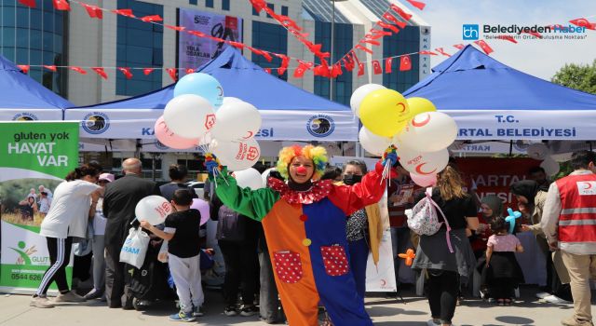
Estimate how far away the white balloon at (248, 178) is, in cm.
482.4
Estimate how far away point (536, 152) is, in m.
8.484
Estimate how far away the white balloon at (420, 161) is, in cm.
386.9
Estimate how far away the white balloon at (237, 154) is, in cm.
371.1
